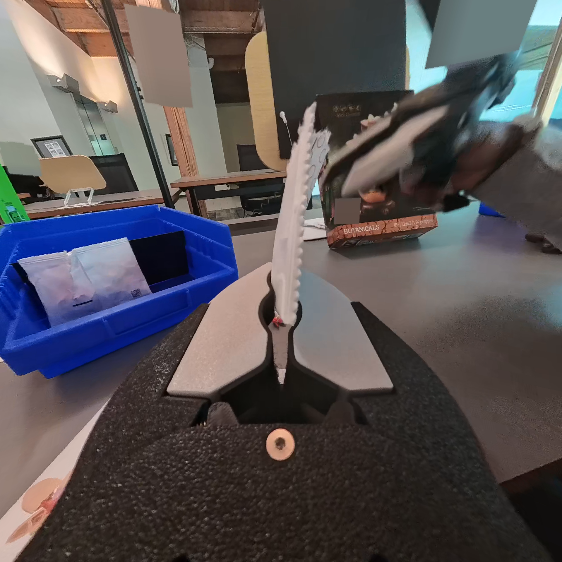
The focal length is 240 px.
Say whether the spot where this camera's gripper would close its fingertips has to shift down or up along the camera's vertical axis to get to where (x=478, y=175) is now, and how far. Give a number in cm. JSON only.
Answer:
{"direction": "up", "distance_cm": 9.0}

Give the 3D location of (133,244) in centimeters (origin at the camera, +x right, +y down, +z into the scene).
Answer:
(-20.9, -5.2, 33.5)

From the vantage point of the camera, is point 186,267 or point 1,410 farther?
point 186,267

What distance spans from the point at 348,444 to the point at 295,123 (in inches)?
21.45

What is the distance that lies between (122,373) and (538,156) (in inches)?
16.39

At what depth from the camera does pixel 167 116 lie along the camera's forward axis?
7.571 ft

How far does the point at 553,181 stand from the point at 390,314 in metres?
0.18

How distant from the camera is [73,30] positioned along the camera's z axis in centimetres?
417.2

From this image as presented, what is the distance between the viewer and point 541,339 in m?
0.22

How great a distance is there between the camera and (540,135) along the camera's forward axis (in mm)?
201

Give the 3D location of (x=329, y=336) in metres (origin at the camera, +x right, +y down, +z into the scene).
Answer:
(0.016, 0.019, 0.080)

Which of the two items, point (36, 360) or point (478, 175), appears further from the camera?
point (478, 175)

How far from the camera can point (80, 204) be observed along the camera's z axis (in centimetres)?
159.8

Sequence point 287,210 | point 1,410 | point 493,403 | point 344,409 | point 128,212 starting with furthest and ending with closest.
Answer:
point 128,212 → point 1,410 → point 493,403 → point 287,210 → point 344,409

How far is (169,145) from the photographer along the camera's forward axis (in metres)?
5.00

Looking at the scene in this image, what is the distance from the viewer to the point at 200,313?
0.299 feet

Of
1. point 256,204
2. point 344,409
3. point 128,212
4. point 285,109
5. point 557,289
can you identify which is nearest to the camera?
point 344,409

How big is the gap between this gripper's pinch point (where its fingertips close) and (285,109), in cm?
45.7

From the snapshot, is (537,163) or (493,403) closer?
(493,403)

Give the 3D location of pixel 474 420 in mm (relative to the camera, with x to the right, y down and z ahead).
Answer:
(132, 95, 161)

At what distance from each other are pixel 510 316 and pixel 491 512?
0.29 meters

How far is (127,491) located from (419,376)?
2.86 inches

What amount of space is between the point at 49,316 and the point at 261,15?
21.353ft

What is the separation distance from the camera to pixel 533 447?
0.14 m

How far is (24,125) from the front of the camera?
11.206 feet

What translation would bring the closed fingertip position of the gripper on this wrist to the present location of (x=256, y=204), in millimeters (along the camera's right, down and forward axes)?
(-240, -737, 2145)

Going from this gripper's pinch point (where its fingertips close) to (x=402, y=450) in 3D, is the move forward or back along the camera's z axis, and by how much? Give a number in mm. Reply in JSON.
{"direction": "back", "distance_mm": 96}
